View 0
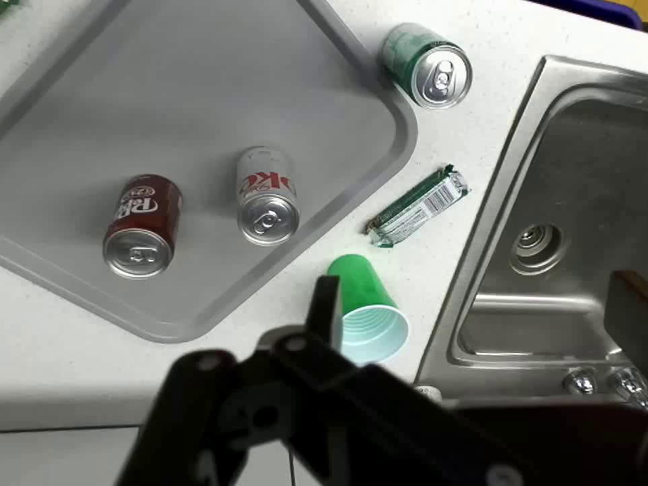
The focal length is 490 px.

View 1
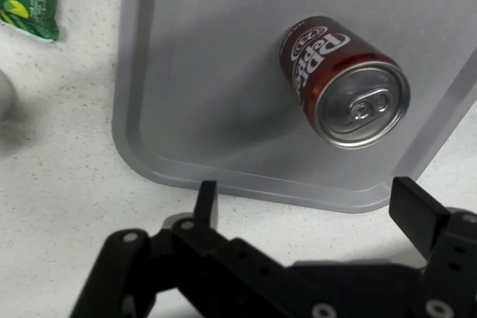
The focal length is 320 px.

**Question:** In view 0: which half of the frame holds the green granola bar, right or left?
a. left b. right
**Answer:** b

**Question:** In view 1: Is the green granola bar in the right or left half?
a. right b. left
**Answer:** b

